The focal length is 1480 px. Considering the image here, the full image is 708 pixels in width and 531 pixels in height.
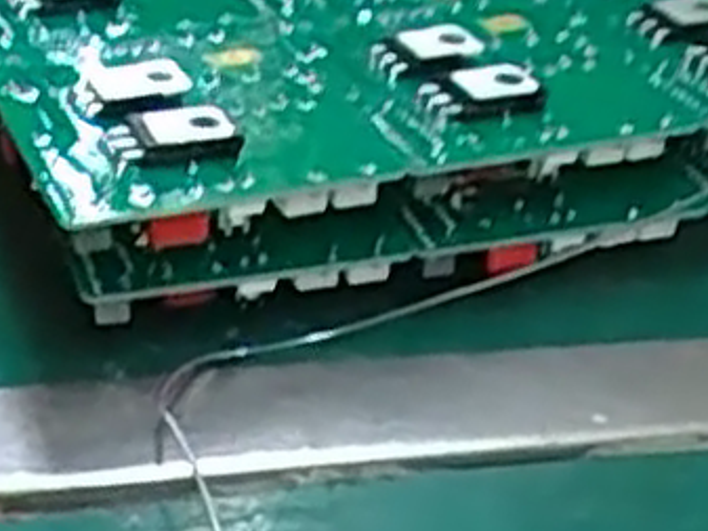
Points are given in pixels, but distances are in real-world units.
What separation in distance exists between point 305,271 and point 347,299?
1.5cm

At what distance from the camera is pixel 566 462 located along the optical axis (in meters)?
0.30

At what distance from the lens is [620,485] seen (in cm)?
29.5

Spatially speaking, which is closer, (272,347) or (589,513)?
(589,513)

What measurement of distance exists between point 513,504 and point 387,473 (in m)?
0.03

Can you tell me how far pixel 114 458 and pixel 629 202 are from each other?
133mm

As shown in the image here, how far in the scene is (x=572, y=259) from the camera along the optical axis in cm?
33.9

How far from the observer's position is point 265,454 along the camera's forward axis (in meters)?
0.29

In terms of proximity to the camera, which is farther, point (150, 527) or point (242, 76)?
point (242, 76)

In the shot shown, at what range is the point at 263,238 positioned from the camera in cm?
31.2

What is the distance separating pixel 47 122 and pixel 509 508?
0.426 feet

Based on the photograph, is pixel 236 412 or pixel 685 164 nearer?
pixel 236 412

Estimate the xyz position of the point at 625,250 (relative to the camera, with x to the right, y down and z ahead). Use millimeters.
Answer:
(63, -3, 349)

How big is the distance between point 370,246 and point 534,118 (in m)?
0.05

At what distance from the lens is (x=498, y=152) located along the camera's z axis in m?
0.32

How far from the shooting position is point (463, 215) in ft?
1.12

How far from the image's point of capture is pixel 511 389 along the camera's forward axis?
310 millimetres

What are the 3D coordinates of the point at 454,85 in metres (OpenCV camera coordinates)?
(0.023, -0.041, 0.335)

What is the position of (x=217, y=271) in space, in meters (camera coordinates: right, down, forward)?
(-0.029, 0.001, 0.315)

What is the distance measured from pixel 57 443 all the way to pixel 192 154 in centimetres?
6.4

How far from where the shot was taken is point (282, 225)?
30.9cm
